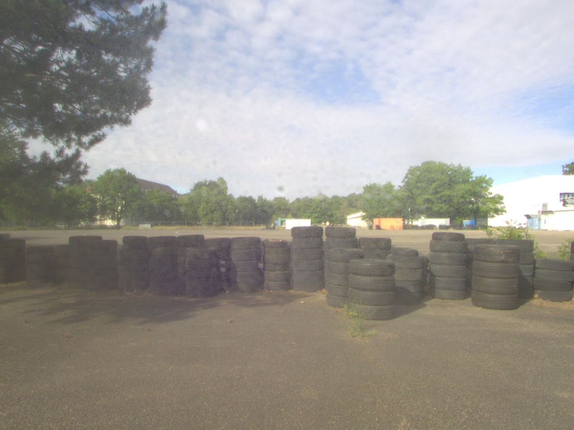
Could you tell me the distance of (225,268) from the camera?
27.8ft

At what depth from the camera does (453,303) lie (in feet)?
24.5

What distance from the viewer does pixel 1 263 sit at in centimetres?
912

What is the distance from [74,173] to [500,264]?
1132 centimetres

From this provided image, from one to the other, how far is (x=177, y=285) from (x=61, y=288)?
2956mm

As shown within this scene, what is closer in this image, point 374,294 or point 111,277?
point 374,294

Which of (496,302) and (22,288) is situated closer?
(496,302)

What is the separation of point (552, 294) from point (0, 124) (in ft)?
33.5

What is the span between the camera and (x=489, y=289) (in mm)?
7010

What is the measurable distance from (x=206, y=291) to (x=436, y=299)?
14.3ft

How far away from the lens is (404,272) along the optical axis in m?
7.14

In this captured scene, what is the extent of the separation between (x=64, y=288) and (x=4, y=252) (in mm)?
2082

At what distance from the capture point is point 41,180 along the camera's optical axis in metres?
11.1

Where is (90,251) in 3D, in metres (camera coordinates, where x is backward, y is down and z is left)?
(-8.49, 0.78, 4.36)

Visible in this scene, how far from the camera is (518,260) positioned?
22.7 feet

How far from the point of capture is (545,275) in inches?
323

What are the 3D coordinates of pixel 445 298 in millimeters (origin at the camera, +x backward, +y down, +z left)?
(-7691, 1496, -2889)

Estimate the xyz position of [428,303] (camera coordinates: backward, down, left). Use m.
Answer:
(-7.40, 1.53, -2.51)

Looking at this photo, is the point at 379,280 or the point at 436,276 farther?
the point at 436,276

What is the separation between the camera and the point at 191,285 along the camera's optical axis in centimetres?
763

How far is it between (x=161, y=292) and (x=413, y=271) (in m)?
4.75

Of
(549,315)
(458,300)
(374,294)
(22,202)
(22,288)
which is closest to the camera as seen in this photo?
(374,294)

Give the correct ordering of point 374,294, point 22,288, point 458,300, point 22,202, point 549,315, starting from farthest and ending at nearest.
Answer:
point 22,202, point 22,288, point 458,300, point 549,315, point 374,294
